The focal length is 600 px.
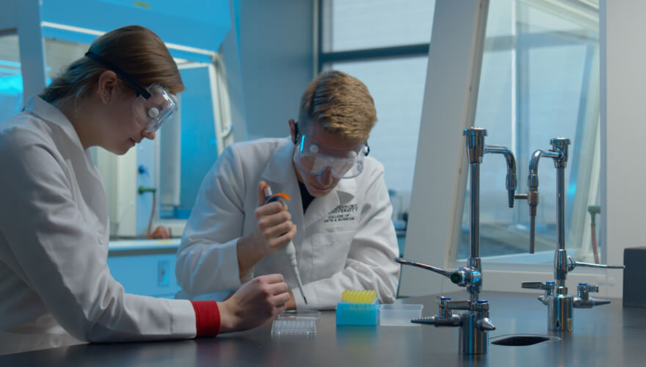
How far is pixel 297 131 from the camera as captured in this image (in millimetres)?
1961

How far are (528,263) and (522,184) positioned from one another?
498 millimetres

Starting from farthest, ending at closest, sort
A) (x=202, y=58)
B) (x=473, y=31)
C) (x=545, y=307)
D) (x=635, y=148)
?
(x=202, y=58)
(x=473, y=31)
(x=635, y=148)
(x=545, y=307)

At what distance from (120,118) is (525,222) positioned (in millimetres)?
2741

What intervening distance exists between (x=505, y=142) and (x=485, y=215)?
0.47 meters

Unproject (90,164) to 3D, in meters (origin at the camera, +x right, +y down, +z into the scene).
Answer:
(-0.58, -0.05, 1.50)

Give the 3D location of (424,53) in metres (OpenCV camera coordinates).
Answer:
(0.86, -1.09, 5.08)

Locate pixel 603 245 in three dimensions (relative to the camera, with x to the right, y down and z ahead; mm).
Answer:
(1358, 300, 2910)

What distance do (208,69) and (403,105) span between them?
1.66m

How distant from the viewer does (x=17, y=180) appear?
46.7 inches

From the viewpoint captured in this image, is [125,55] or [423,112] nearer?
[125,55]

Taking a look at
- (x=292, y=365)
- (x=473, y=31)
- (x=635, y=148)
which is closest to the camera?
(x=292, y=365)

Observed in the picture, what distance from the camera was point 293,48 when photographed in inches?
205

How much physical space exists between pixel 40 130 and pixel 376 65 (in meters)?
4.25

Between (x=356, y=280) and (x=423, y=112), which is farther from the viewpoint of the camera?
(x=423, y=112)

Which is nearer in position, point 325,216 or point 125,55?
point 125,55

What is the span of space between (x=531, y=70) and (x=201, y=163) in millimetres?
2498

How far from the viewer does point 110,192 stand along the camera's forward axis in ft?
13.8

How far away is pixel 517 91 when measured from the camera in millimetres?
3631

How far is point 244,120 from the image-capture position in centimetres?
456

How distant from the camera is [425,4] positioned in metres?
5.04

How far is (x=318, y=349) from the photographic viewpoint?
121cm

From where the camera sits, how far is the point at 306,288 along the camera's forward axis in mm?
1850
